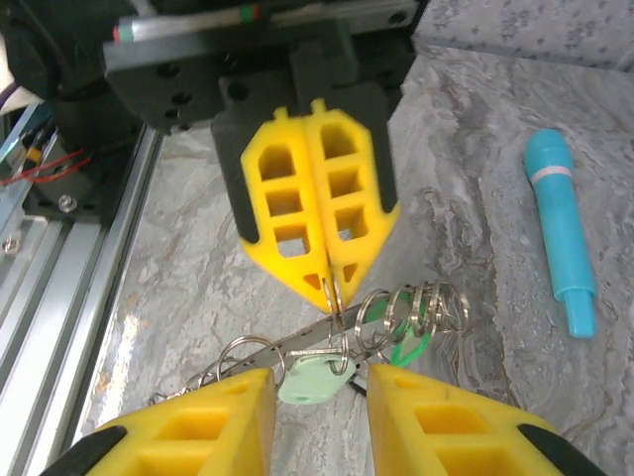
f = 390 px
Operator: Does the gap between the lens and point 77,314 exceed 20 cm? Answer yes or no.
Robot: Yes.
Operator: Which is farther away in this picture, point 326,367 or point 550,368?
Robot: When point 326,367 and point 550,368 are compared by camera distance, the farther is point 550,368.
Operator: Give me the range from the camera to point 414,394.
Robot: The depth of point 414,394 is 7.4 cm.
Operator: Which is farther away in this picture, point 462,36 or point 372,372?
Robot: Comparing point 462,36 with point 372,372, the object at greater depth is point 462,36.
Operator: Estimate the camera's range to point 615,38.
Robot: Point 615,38 is at a depth of 63.1 cm.
